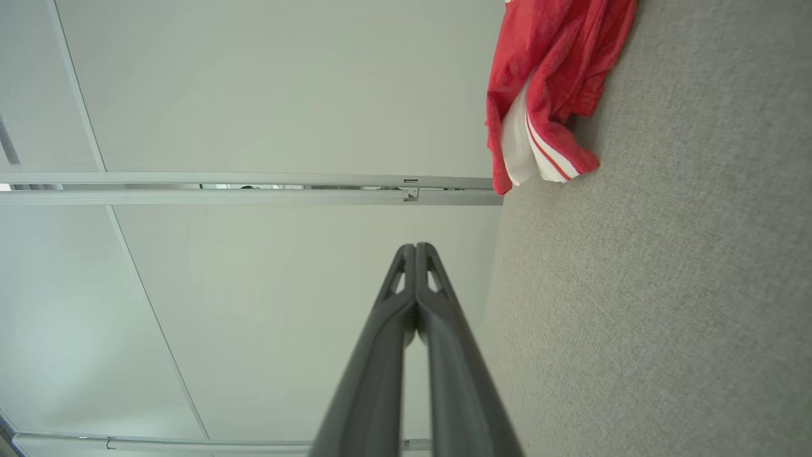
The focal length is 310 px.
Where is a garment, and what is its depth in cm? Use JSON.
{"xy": [551, 88], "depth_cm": 21.8}
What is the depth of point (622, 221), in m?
0.181
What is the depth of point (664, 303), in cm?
15.6
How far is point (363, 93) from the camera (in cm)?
67.9
